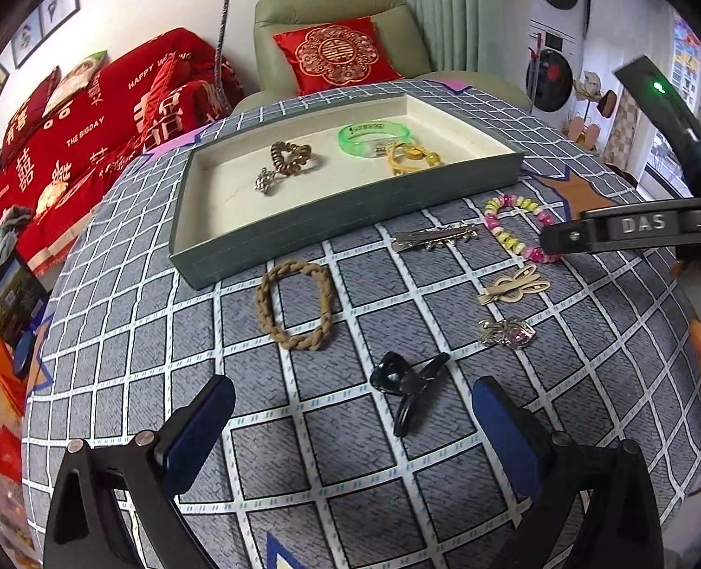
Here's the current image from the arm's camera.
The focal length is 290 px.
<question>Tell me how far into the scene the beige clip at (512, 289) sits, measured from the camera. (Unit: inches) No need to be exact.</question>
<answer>About 6 inches.</answer>
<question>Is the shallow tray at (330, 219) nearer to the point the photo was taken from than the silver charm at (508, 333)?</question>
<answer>Nope.</answer>
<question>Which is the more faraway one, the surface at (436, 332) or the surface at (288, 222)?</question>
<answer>The surface at (288, 222).</answer>
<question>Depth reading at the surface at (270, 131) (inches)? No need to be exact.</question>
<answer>About 12 inches.</answer>
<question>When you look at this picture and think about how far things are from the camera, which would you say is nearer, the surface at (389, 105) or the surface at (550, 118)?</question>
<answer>The surface at (389, 105).</answer>
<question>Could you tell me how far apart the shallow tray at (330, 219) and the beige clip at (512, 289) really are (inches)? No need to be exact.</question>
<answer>About 5 inches.</answer>
